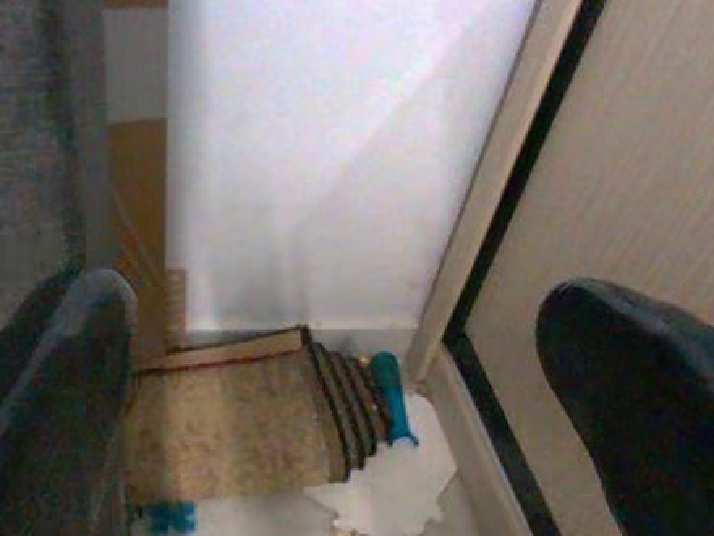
The spot at pixel (617, 169) is at a depth of 0.68 m.
The front-to-back separation from the spot at pixel (599, 438) back to the spot at pixel (436, 407) is 0.93 m.
The spot at pixel (172, 29) sits 0.67 m from the camera.
In the real scene, the spot at pixel (387, 313) and the spot at pixel (227, 268) are separated by 0.27 m, point to point.
The spot at pixel (25, 324) lies at roughly 0.07 m from the camera.
The estimated distance from the spot at pixel (25, 324) to the spot at pixel (599, 438) is 0.08 m.
From the viewpoint of this photo, the spot at pixel (387, 313) is 1.02 m away.
